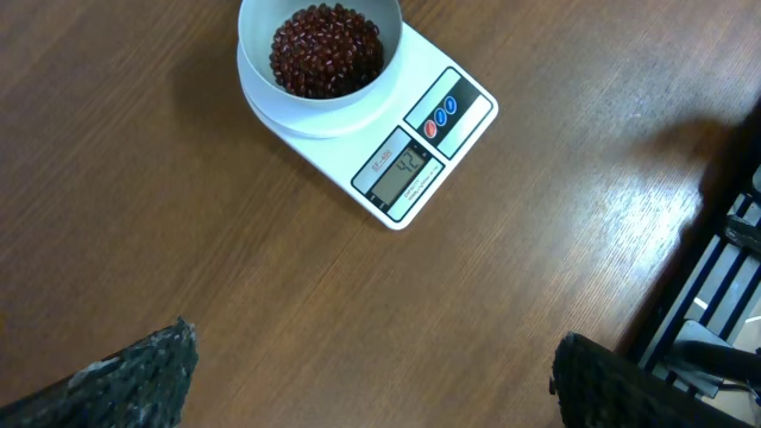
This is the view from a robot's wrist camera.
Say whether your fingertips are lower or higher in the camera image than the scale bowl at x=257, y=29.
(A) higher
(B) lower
B
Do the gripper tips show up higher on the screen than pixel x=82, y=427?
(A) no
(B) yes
B
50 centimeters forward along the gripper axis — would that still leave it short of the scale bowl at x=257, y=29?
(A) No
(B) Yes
A
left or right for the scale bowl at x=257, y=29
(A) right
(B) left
B
